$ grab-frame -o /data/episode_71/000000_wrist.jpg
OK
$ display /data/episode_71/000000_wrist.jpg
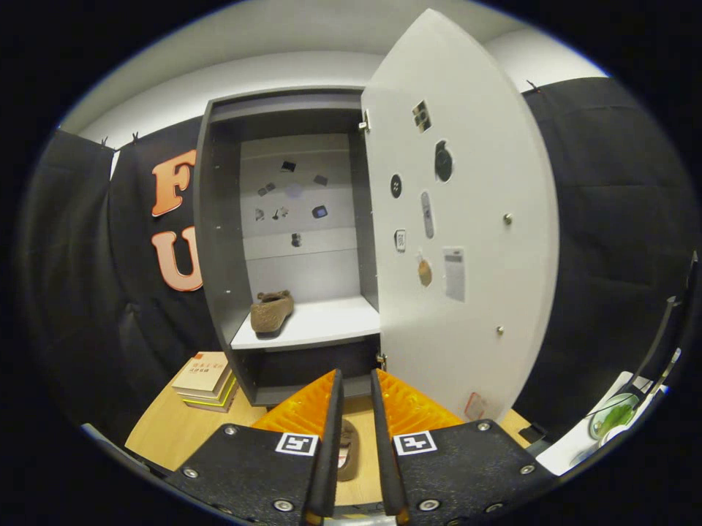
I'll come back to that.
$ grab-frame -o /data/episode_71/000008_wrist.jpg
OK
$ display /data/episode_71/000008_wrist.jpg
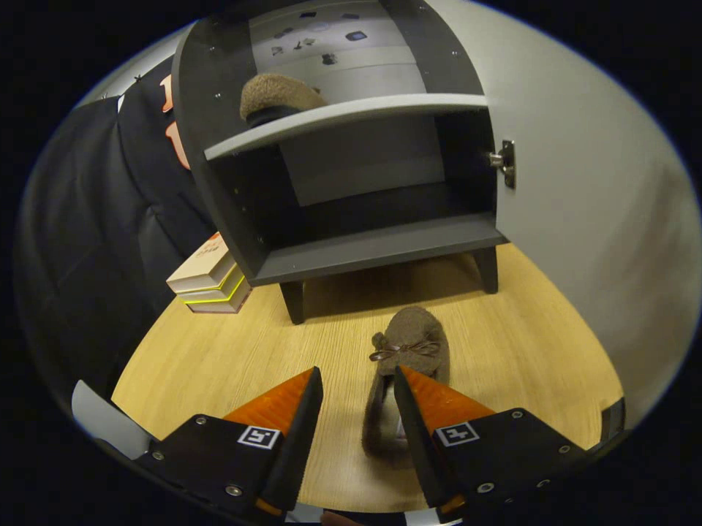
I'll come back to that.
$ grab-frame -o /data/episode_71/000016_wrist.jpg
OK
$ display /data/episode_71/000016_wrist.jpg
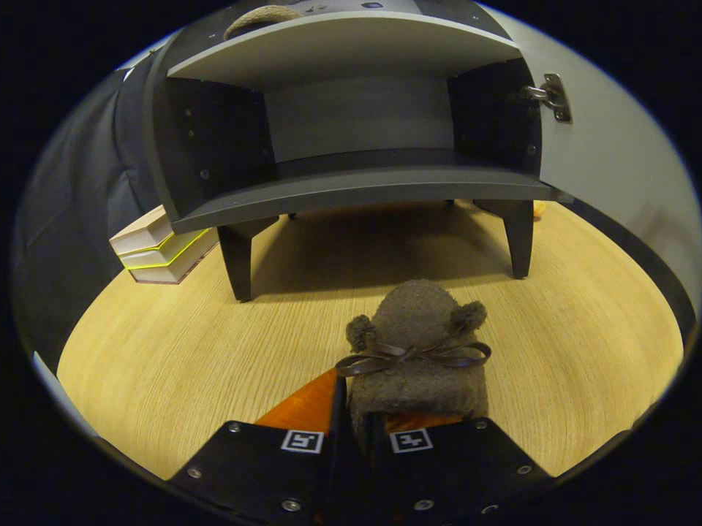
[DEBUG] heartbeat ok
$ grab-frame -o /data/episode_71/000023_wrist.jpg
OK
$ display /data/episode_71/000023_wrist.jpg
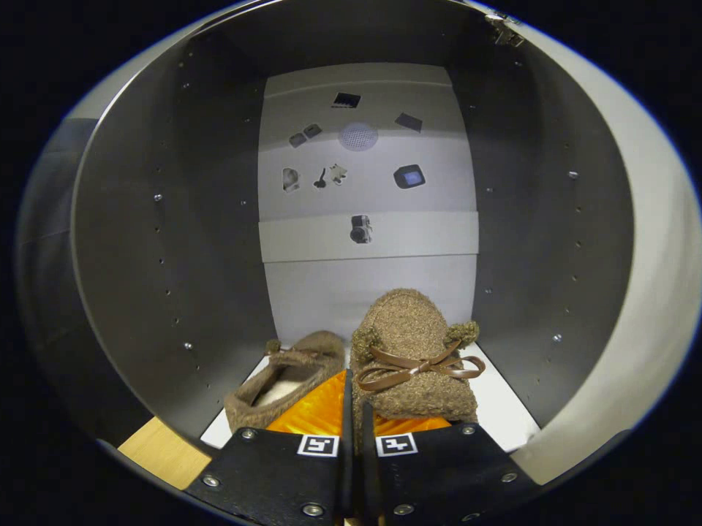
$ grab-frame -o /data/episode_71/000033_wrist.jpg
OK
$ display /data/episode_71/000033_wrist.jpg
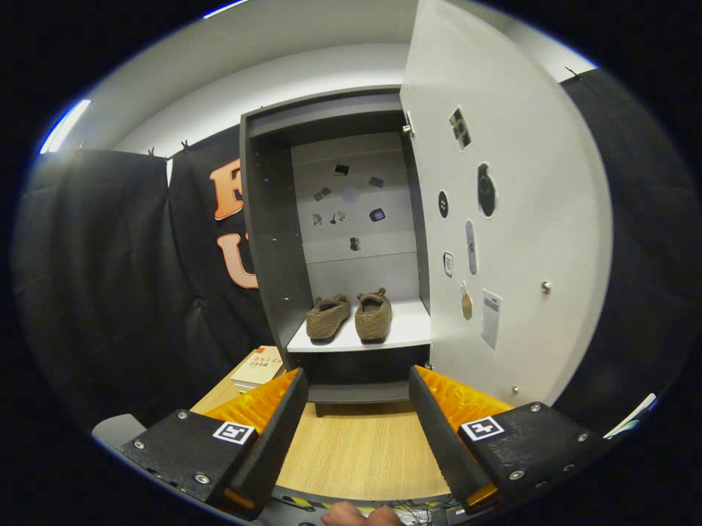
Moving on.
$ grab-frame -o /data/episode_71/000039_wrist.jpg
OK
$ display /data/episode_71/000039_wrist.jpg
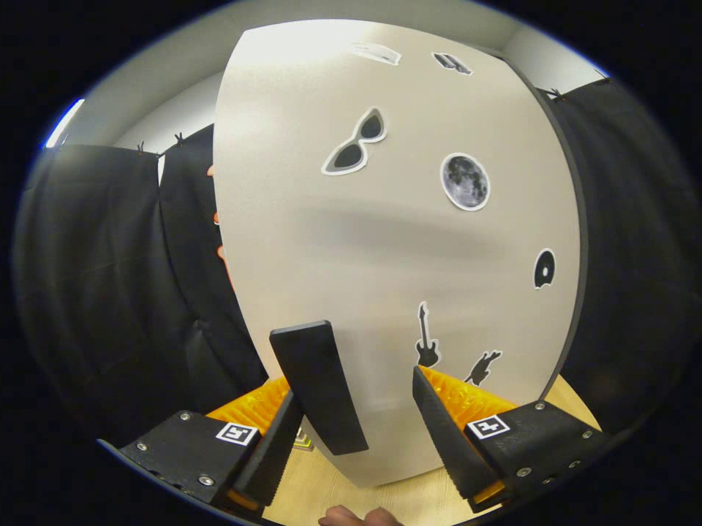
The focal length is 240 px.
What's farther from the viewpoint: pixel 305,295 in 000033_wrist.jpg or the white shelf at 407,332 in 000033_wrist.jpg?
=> Pixel 305,295 in 000033_wrist.jpg is deeper.
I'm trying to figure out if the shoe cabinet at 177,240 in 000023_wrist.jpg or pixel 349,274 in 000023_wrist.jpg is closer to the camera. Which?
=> The shoe cabinet at 177,240 in 000023_wrist.jpg, by the look of it.
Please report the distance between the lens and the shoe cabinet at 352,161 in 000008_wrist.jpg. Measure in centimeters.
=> Close to 44.8 cm.
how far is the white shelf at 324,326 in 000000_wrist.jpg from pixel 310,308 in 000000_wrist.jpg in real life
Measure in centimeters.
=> roughly 12.7 cm
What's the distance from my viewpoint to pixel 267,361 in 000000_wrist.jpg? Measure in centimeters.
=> 63.2 cm from the camera.
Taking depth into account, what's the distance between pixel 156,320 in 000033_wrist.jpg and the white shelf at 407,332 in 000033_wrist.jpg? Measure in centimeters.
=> About 116.5 cm apart.
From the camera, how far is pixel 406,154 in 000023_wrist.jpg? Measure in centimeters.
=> Estimated at 33.2 cm.
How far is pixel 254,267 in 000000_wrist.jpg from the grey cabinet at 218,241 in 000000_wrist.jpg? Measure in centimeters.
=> About 23.5 cm apart.
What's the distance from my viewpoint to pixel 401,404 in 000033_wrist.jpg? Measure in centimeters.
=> Somewhere near 56.3 cm.
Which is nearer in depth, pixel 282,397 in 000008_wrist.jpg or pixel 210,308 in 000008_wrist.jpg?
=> Pixel 282,397 in 000008_wrist.jpg is nearer the lens.
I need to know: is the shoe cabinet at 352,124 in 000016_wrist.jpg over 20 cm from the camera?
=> yes
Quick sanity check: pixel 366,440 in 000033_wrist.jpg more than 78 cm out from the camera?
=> no
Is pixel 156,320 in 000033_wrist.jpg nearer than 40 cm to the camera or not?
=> no
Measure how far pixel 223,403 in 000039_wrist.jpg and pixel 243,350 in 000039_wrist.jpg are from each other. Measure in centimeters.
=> It comes to 36.0 cm.
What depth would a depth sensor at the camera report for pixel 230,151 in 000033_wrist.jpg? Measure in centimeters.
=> It's about 84.6 cm away.
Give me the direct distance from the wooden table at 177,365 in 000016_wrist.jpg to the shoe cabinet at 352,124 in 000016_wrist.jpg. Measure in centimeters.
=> Roughly 45.0 cm in a straight line.
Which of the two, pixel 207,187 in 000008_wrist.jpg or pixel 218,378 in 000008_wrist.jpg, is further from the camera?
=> Pixel 218,378 in 000008_wrist.jpg sits farther back.
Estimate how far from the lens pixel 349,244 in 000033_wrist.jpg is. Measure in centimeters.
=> It's 73.0 cm away.
